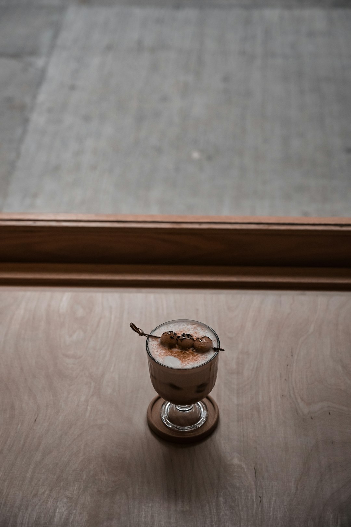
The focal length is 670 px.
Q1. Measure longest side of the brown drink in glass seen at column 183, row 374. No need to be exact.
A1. roughly 5 in

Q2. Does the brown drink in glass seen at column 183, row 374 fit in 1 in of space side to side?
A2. no

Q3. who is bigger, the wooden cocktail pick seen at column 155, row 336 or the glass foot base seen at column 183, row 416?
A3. the wooden cocktail pick

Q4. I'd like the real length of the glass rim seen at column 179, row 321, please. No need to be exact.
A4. roughly 3 in

